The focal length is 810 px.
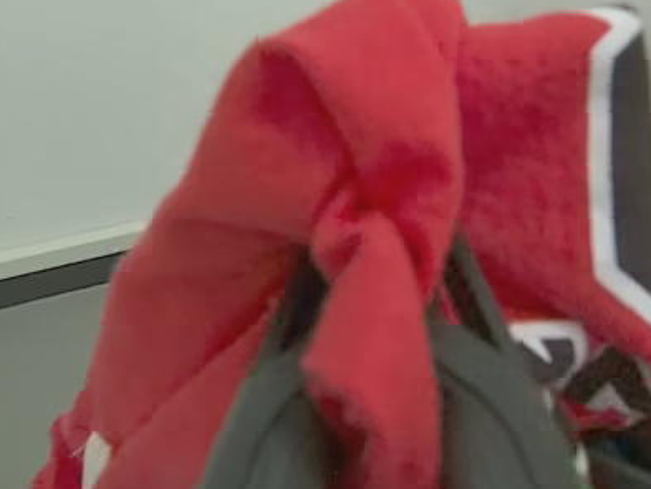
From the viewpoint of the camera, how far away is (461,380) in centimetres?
7.7

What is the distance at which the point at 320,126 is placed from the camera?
0.087 meters

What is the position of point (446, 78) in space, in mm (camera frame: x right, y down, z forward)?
(13, -18, 87)

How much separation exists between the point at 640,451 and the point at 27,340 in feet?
2.538

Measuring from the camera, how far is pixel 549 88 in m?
0.095

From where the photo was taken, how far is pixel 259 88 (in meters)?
0.089

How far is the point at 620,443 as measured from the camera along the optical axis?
0.450 feet

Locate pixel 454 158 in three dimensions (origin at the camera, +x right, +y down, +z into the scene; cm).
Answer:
(1.4, -0.9, 8.3)

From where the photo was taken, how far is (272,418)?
73 millimetres

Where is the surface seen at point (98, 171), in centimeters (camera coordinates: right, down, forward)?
(-21.9, -7.3, 79.4)

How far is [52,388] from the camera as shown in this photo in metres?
0.785

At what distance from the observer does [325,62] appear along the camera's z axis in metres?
0.083

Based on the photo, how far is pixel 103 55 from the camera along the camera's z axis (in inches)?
28.13
